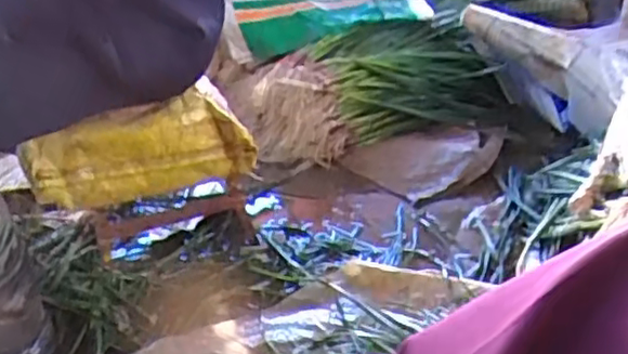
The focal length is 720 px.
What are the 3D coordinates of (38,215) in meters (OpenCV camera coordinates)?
(-0.492, 0.070, 1.301)

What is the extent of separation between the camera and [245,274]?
4.163 feet

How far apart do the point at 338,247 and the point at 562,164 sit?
0.429 m

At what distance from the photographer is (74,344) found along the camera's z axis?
1137mm

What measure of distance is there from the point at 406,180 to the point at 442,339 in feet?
3.855

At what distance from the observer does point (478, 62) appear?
1637 millimetres

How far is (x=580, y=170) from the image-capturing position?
1233 millimetres

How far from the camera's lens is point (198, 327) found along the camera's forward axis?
1163 millimetres

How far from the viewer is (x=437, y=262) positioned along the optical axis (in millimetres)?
1248

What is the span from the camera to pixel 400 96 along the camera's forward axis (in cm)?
161.9

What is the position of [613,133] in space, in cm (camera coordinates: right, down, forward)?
(46.2, -6.7, 109.7)

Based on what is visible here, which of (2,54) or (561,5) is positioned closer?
(2,54)

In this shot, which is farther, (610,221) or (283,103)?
(283,103)

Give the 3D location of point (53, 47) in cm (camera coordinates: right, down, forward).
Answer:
(-33.9, -16.9, 95.3)

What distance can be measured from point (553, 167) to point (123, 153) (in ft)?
2.465

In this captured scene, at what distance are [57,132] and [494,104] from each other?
1.020 m

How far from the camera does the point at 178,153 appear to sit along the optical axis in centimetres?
114.2

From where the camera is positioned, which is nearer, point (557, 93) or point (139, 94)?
point (139, 94)

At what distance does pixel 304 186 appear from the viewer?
1.516m

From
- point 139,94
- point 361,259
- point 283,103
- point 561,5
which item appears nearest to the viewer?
point 139,94

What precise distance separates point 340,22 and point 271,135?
1.049 ft

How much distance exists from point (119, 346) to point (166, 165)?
0.300 metres

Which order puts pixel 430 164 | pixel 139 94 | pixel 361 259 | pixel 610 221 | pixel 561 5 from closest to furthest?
pixel 610 221 → pixel 139 94 → pixel 361 259 → pixel 430 164 → pixel 561 5
